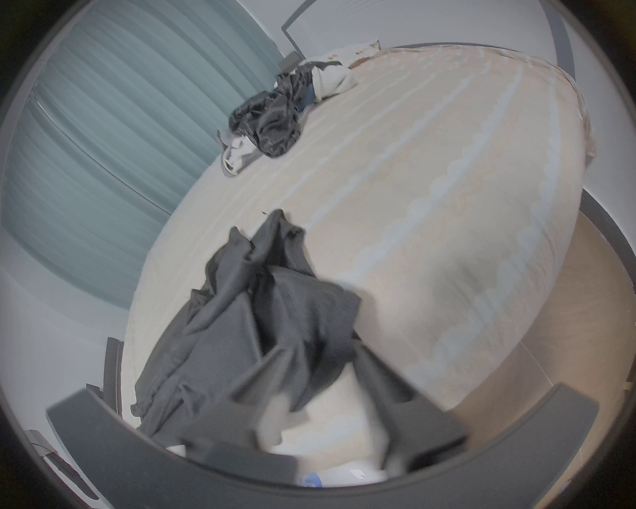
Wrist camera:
### From where this photo was taken, how far away is the spot at pixel (190, 180)?
About 1210 mm.

### From where this photo was taken, how far away is the spot at pixel (217, 247)?
About 274 mm.

### From where this photo was taken, how far away is the spot at pixel (441, 217)?
About 104 mm.

### From where this photo was taken, how far away is the spot at pixel (424, 227)?
About 109 mm.

